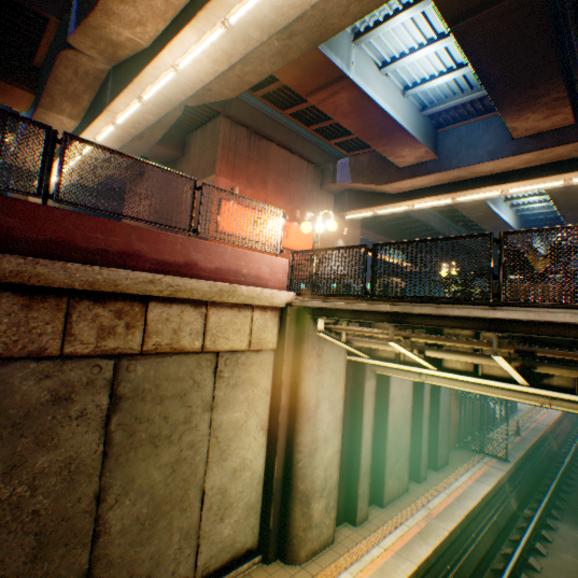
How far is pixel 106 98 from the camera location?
1277 centimetres

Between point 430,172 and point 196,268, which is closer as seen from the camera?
point 196,268

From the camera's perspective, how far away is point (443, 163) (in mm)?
16071

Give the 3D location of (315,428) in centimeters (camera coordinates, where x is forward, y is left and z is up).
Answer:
(848, -68, -341)

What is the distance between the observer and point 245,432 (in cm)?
808

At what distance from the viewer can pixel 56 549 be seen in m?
5.65

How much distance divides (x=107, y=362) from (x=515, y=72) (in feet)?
45.1

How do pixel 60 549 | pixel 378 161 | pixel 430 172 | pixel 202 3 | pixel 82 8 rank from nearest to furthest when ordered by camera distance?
pixel 60 549
pixel 202 3
pixel 82 8
pixel 430 172
pixel 378 161

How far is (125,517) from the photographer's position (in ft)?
20.7

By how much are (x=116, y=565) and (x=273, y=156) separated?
58.8 feet

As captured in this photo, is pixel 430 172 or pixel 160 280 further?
pixel 430 172

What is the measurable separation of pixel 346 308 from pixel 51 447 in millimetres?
5602

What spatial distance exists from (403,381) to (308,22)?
35.6 feet

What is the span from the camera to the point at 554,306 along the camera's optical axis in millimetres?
4981

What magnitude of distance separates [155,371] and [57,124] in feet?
47.3

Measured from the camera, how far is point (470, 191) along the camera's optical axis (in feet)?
54.0

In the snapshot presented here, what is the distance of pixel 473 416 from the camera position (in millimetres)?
17127

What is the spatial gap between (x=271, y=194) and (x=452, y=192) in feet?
31.5

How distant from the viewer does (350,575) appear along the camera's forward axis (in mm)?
7896

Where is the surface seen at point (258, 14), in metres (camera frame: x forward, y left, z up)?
(7.69, 0.66, 6.23)

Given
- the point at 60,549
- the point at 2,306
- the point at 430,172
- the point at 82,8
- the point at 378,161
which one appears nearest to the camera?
the point at 2,306

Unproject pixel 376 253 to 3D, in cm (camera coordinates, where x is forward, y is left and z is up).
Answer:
(719, -187, 76)
